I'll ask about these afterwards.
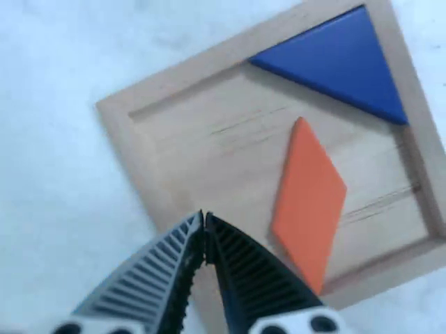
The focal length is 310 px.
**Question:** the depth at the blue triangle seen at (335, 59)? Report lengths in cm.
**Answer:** 12.0 cm

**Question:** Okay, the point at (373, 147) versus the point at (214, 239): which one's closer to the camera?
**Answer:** the point at (214, 239)

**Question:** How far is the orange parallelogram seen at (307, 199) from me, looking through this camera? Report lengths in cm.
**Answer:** 13.3 cm

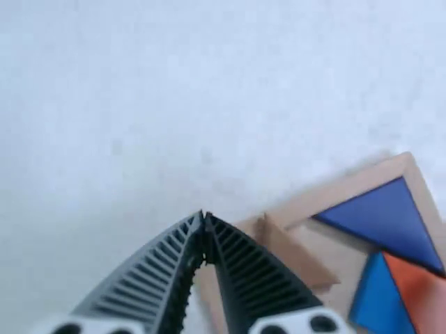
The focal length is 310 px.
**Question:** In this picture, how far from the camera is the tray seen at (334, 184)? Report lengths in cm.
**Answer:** 15.1 cm

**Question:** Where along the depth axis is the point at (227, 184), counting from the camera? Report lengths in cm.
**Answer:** 15.7 cm

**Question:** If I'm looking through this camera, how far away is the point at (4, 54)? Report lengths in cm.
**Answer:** 16.4 cm

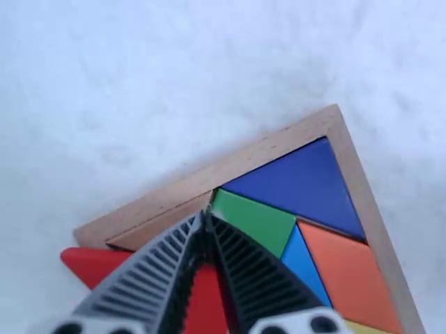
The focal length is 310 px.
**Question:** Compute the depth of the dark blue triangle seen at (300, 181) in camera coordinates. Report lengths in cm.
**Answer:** 12.8 cm

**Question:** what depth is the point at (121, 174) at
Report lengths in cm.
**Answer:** 13.2 cm

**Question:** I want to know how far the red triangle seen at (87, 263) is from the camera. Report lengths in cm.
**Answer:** 12.8 cm

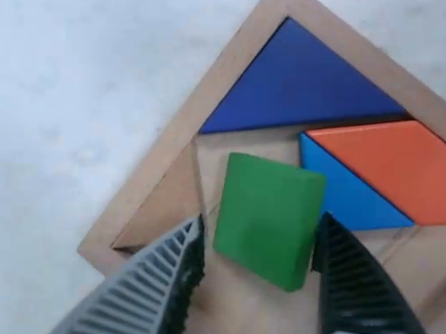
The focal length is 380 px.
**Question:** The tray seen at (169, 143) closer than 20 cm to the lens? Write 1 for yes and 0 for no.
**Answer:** 1

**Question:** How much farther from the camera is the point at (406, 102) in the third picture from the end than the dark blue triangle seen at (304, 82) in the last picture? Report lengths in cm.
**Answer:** 4.6 cm

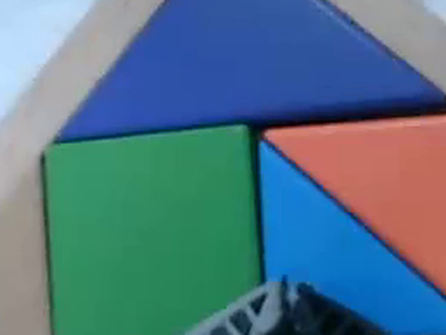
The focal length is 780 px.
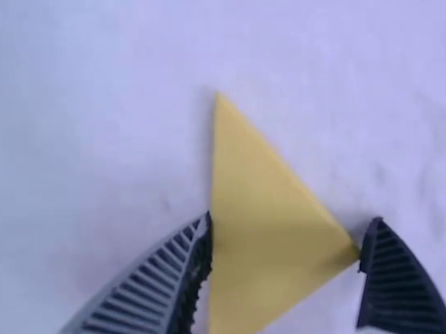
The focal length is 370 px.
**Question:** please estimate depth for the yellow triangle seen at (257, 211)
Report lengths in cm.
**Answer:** 11.5 cm

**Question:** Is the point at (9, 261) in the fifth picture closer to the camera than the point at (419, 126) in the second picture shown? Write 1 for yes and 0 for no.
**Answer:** 1

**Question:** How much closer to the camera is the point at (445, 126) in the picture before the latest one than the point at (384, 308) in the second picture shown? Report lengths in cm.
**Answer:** 2.0 cm

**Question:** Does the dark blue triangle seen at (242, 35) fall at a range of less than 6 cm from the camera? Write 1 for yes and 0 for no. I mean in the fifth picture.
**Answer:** 0

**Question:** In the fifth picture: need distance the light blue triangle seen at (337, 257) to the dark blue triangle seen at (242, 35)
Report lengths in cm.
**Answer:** 4.0 cm

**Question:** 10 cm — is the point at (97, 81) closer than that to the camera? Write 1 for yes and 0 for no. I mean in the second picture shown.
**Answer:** 0

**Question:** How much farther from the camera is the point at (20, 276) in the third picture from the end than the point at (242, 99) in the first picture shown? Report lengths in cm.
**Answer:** 2.2 cm

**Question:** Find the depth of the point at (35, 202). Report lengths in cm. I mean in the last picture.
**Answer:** 12.8 cm

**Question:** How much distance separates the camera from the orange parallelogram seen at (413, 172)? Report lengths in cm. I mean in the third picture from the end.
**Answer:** 11.8 cm

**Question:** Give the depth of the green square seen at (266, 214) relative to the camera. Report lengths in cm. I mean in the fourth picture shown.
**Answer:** 11.8 cm

